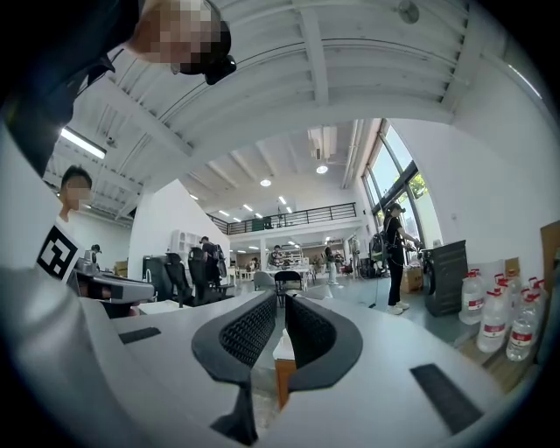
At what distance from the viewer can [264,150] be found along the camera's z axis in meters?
5.227

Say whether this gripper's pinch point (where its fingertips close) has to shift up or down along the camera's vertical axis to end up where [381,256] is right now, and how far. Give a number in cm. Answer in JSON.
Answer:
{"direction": "down", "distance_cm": 37.4}

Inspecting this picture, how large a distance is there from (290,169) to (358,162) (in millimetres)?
3183

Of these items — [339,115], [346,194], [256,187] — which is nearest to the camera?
[339,115]

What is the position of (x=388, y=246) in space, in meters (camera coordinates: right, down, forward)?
(1.463, 0.273, 1.493)

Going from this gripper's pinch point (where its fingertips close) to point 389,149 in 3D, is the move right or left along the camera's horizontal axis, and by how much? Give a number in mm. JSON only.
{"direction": "right", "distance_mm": 3122}

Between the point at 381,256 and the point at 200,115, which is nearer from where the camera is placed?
the point at 200,115

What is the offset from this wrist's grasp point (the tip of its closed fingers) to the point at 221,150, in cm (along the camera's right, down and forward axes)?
(-74.0, -100.4, 135.2)

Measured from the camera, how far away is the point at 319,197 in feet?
21.620

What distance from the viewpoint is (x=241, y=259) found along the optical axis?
22.377ft

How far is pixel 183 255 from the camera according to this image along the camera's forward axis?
3110mm

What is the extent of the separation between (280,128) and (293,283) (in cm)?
268.2

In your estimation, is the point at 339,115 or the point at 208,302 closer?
the point at 339,115

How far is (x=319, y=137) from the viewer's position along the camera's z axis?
416.9cm

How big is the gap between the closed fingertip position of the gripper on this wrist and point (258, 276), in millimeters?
2295

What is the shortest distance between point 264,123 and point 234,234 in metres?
6.258

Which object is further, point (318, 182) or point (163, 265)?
point (318, 182)

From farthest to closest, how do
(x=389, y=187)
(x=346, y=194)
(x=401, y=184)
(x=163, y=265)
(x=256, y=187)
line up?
(x=256, y=187) > (x=346, y=194) > (x=389, y=187) > (x=401, y=184) > (x=163, y=265)

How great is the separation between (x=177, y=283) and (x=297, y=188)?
21.188 feet

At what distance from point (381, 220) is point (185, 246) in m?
6.704

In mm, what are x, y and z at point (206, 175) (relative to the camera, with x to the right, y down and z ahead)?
(-3956, -2684, 6197)

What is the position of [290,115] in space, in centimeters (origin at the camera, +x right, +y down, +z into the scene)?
(9.7, -117.7, 116.9)

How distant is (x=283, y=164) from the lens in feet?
19.965

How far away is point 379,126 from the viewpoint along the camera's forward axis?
9.623 ft

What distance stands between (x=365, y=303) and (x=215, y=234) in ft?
16.372

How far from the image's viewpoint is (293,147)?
5.084m

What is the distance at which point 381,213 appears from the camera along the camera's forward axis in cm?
432.5
